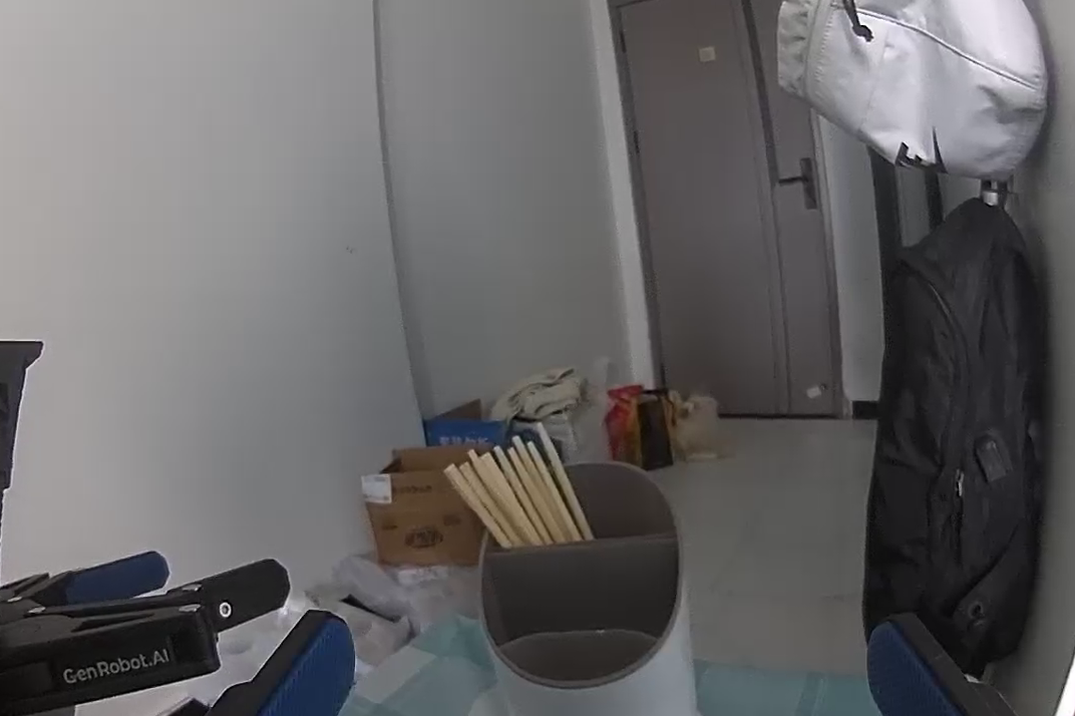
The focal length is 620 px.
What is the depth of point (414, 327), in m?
1.553
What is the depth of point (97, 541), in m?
0.775
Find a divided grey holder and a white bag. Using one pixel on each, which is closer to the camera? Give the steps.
Divided grey holder: pixel (633, 684), depth ≈ 27.9 cm
White bag: pixel (906, 36), depth ≈ 35.5 cm
Comparison: 27.9 < 35.5
Answer: divided grey holder
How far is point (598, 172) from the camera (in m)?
2.449
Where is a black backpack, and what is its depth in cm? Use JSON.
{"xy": [956, 489], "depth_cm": 45.0}
